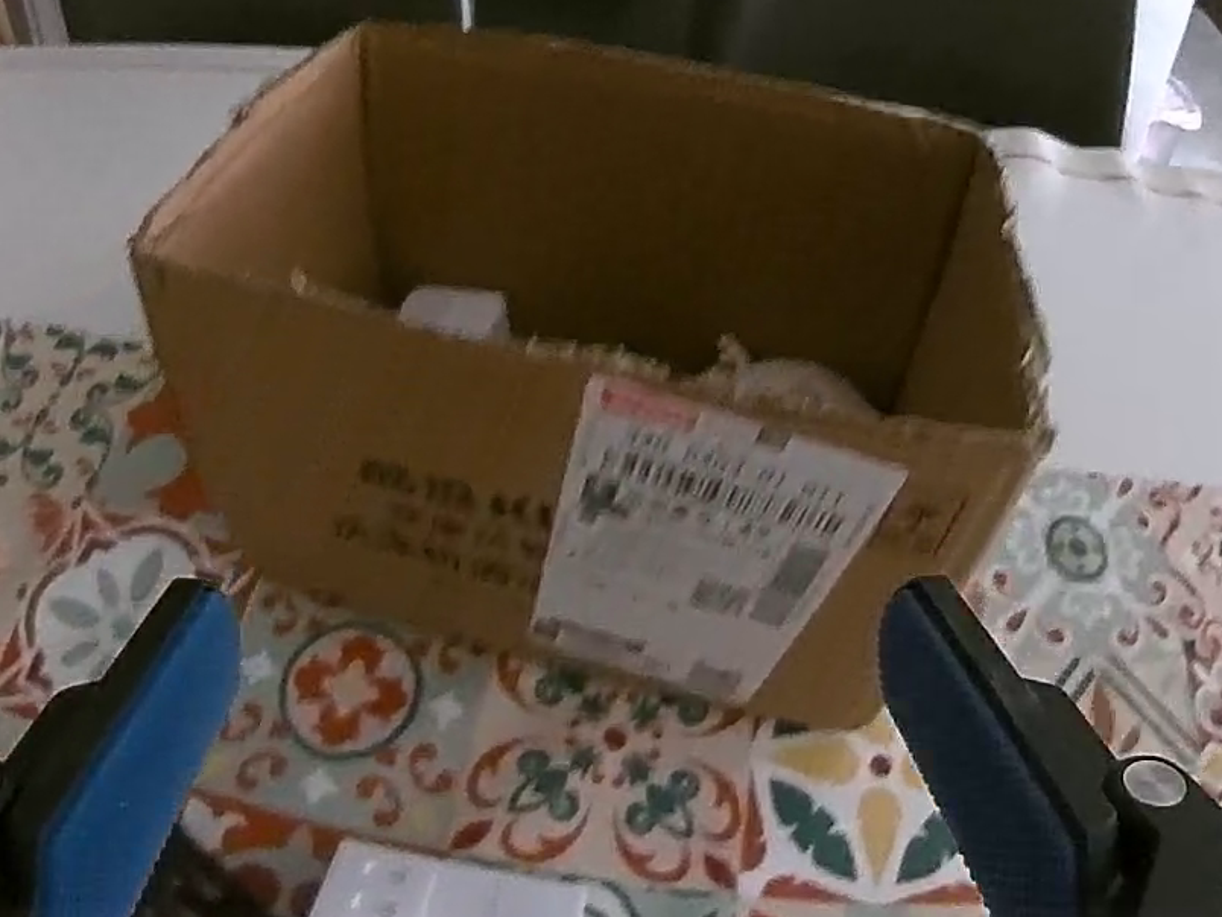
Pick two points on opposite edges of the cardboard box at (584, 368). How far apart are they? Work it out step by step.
True size ≈ 20.2 cm
Opposite edges: (519, 648), (656, 60)
Apparent size = √((656 - 519)² + (648 - 60)²) = 604 px
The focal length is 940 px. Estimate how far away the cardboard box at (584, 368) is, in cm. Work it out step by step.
Distance = focal length · true size / apparent size = 940 · 20.2 / 604 = 31.4 cm
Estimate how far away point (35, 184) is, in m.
0.53
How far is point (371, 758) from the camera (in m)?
0.29
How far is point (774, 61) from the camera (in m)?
0.75
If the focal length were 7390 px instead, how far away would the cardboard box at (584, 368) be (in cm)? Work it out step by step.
Distance = focal length · true size / apparent size = 7390 · 20.2 / 604 = 247.1 cm
